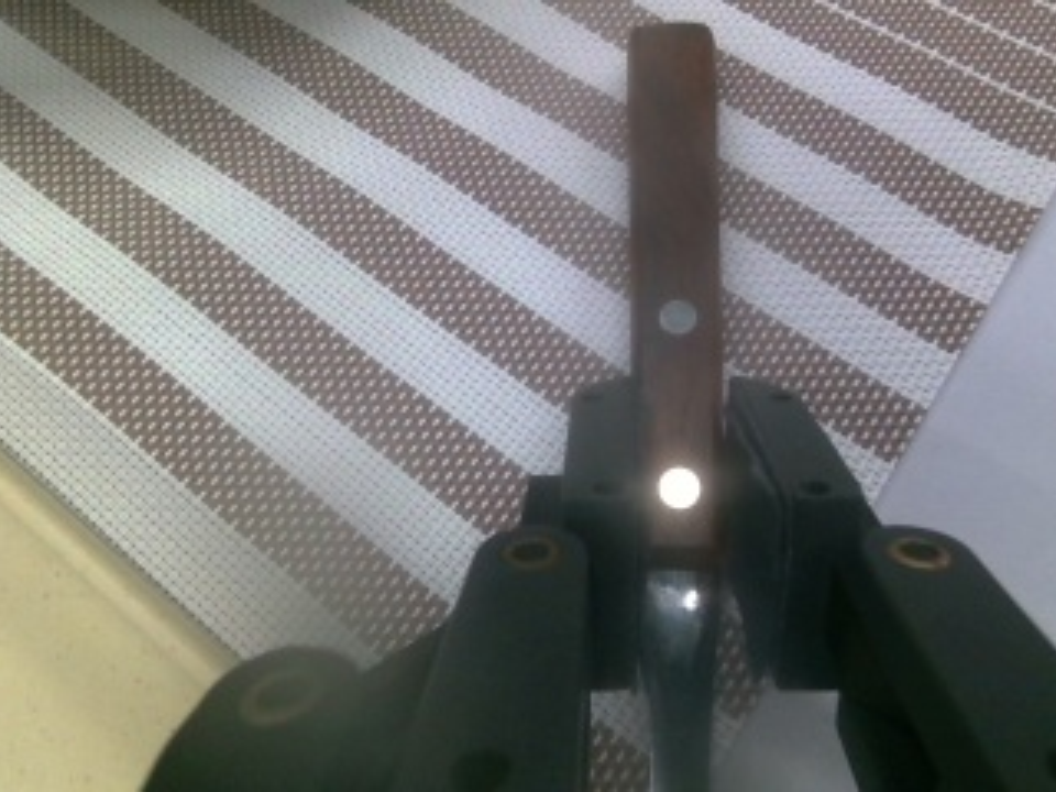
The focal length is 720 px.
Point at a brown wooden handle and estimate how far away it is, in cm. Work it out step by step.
Pixel: (678, 348)
Edge pixels: (635, 296), (718, 294)
Apparent size = sqrt((718 - 635)^2 + (296 - 294)^2) = 83 px
Physical size ≈ 1.1 cm
Distance = focal length * physical size / apparent size = 720 * 1.1 / 83 = 9.5 cm
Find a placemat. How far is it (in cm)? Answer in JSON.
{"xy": [275, 199], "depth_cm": 13.0}
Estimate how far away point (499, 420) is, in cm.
11.5
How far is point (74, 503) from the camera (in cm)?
11.1
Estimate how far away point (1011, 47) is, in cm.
13.9
